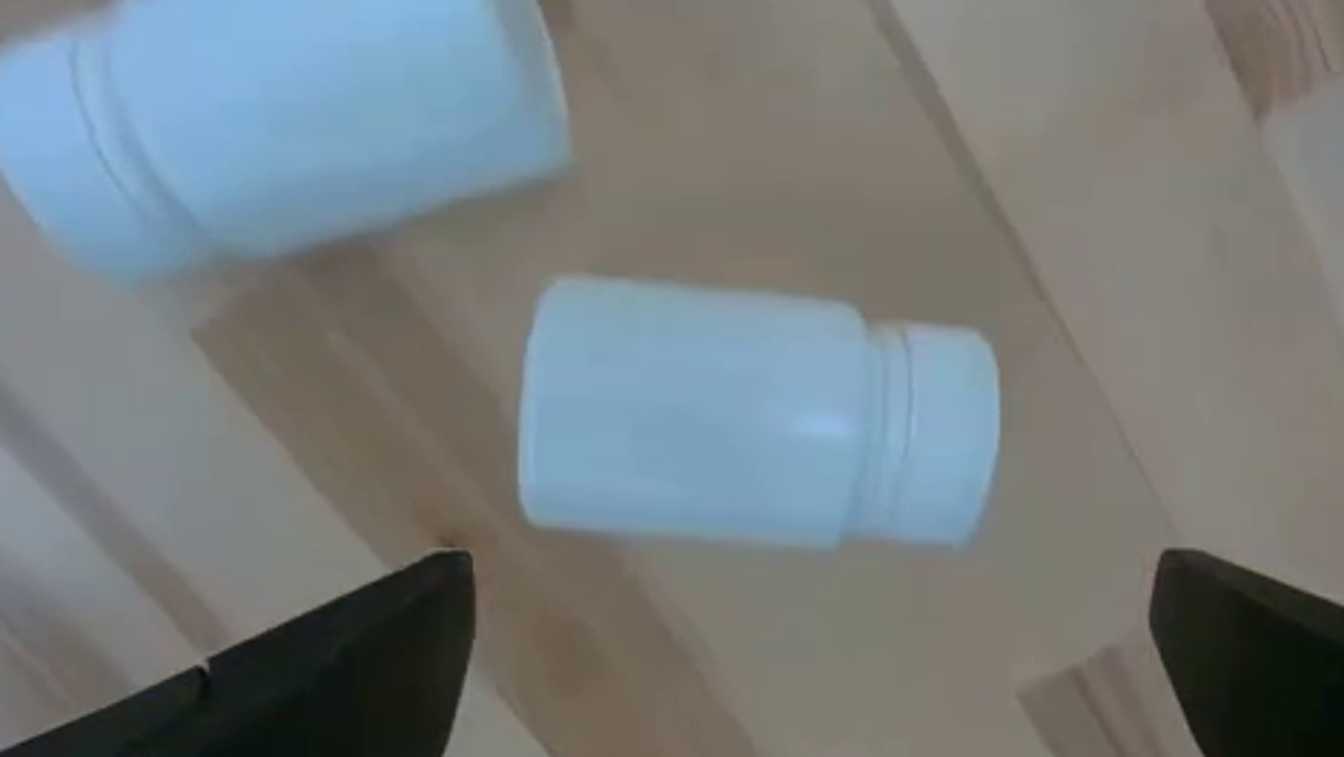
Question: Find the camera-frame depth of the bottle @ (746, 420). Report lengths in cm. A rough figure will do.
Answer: approximately 13 cm

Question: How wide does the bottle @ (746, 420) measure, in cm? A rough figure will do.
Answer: approximately 4 cm

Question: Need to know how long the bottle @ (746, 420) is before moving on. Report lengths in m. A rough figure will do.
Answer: approximately 0.07 m

